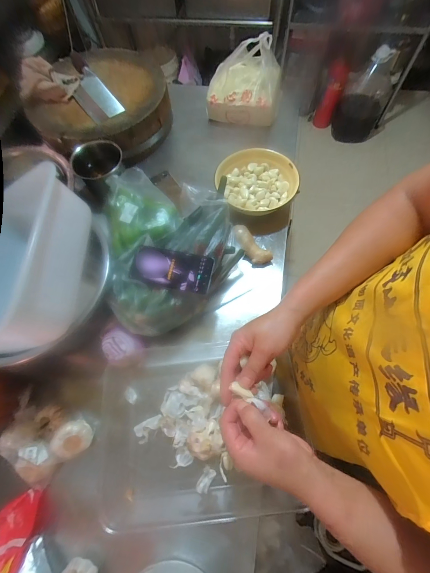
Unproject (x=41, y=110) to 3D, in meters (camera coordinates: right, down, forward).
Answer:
(-0.488, -0.494, 0.714)

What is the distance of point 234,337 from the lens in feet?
1.059

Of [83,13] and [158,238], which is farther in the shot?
[83,13]

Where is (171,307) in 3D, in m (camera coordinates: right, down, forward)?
(-0.083, 0.040, 0.481)

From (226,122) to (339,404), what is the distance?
2.787 feet

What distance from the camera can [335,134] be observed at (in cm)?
167.2

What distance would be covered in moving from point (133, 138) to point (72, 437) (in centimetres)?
72.0

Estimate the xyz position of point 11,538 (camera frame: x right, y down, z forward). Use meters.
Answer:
(-0.326, 0.404, 0.407)

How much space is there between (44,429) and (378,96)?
217.5cm

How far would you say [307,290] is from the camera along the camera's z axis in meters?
0.325

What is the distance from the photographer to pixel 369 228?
0.316 m

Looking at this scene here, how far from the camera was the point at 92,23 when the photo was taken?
5.958 feet

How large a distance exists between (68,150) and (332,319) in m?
0.772

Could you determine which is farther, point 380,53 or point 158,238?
point 380,53

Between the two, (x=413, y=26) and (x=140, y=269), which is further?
(x=413, y=26)

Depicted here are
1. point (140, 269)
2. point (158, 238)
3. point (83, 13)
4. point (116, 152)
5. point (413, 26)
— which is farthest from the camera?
point (83, 13)

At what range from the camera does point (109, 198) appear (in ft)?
2.108

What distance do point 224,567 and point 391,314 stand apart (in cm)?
48.6

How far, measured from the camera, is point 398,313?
8.86 inches

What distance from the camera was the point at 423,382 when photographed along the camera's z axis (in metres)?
0.196

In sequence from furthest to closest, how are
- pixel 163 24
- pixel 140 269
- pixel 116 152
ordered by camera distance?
1. pixel 163 24
2. pixel 116 152
3. pixel 140 269

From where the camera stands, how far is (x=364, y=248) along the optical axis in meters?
0.318

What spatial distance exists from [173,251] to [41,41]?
2233 millimetres
